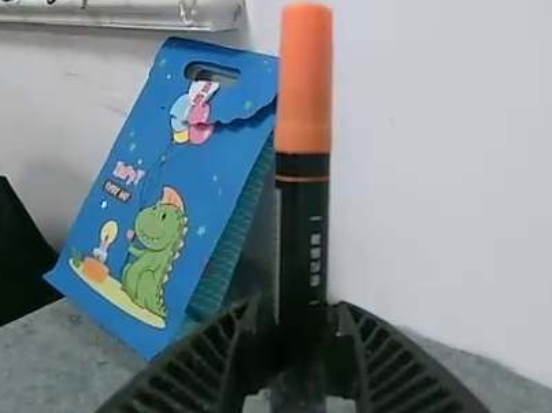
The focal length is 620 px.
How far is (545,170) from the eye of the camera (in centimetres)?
38.4

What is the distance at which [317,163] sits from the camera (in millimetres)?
114

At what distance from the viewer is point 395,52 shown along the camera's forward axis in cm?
44.3

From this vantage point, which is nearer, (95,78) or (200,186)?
(200,186)

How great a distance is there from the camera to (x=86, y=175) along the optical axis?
0.88 metres

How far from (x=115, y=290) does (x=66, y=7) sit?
0.34 meters

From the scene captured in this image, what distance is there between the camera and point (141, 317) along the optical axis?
0.52 m

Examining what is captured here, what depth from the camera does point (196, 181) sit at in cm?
53.6

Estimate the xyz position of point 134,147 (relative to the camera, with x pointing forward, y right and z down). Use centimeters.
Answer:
(60.6, -13.3, -5.7)

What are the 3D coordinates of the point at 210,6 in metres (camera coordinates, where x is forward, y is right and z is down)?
(0.535, -0.056, -0.172)

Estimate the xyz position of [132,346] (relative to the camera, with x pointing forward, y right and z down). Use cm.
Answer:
(51.5, -11.4, 11.3)

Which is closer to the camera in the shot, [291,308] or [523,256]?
[291,308]

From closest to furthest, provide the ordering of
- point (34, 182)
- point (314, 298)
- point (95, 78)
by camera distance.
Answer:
point (314, 298) → point (95, 78) → point (34, 182)

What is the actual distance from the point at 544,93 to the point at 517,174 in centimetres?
5.8

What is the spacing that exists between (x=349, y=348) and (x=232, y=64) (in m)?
0.46

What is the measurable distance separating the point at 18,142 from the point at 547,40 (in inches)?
33.99

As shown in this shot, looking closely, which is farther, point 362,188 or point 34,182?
point 34,182

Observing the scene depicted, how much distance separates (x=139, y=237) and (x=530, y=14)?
36.8 cm

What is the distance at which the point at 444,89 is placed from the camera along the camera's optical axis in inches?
16.59

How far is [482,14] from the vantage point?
38.5cm

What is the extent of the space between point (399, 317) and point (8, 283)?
0.44 meters

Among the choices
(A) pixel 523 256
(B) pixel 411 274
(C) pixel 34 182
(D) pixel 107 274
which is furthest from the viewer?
(C) pixel 34 182

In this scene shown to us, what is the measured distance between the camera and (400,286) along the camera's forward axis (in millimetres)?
509
